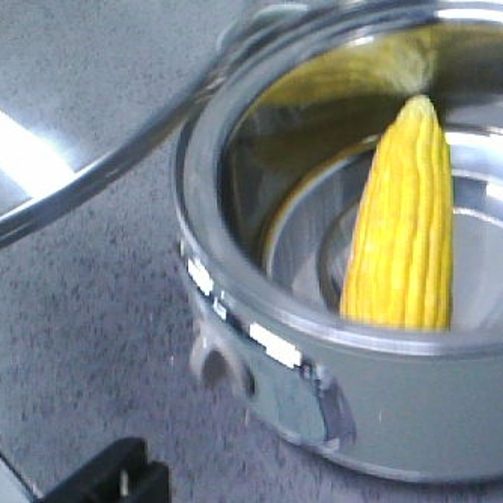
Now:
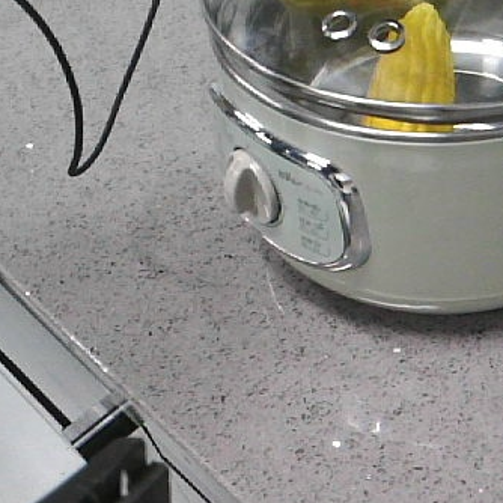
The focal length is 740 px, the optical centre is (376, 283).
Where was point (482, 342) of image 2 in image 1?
[483, 502]
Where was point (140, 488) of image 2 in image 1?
on the gripper
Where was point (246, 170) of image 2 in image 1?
[215, 345]
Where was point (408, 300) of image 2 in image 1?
[400, 474]
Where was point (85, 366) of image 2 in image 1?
out of view
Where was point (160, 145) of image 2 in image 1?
[135, 237]
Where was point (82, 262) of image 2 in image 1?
[46, 390]
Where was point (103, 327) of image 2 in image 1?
hidden
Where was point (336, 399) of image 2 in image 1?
out of view
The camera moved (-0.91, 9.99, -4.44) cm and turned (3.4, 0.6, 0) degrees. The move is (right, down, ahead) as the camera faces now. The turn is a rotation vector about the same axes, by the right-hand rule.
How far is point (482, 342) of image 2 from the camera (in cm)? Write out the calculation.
Same point in image 1: (483, 502)
Lens distortion: small
With the camera's turn undone = (483, 502) rotated by (-3.4, -0.6, 0) degrees = (477, 550)
Shift in y = 550 - 342 = 208 px
Pixels from centre = 550 - 283 = 267 px
Depth = (focal length * move down - pixels from centre * move ahead) / shift = (740 * 9.99 - 267 * (-4.44)) / 208 = (7392.6 - (-1185.48)) / 208 = 8578.08 / 208 = 41.2 cm
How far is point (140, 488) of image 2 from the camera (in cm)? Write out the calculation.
Same point in image 1: it moves with the camera, so can't triangulate
Estimated depth ~ 10.3 cm
